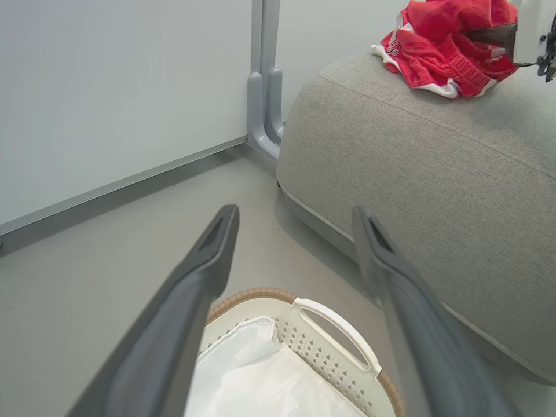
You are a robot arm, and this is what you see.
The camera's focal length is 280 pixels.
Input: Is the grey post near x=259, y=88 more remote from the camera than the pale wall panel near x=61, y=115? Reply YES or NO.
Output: YES.
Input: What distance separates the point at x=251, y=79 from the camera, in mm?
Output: ~678 millimeters.
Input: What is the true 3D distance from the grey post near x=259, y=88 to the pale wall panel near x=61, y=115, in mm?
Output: ~407 millimeters.
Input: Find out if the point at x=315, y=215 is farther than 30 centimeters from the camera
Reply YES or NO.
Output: YES.
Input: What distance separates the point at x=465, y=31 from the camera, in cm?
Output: ~34.0 centimeters.
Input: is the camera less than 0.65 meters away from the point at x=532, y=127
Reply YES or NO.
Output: YES.
